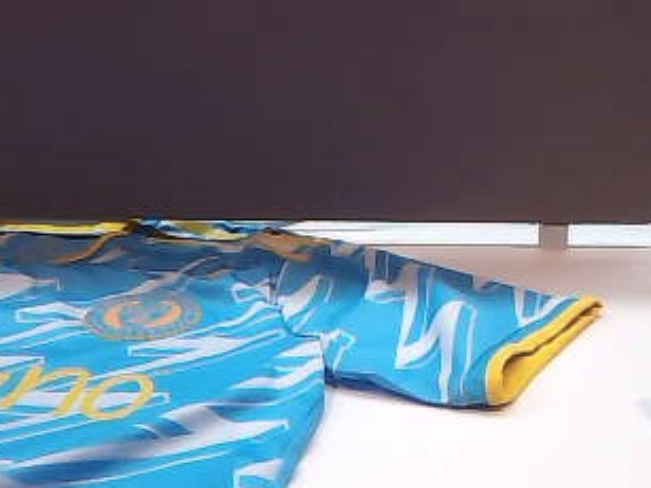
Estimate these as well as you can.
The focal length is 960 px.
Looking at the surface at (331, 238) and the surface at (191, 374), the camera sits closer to the surface at (191, 374).
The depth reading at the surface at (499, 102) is 71.0 centimeters.
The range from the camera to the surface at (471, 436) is 49.0 centimeters.
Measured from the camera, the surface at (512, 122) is 71.4 centimeters away.
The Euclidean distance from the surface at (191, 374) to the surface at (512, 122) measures 31.1 centimeters.
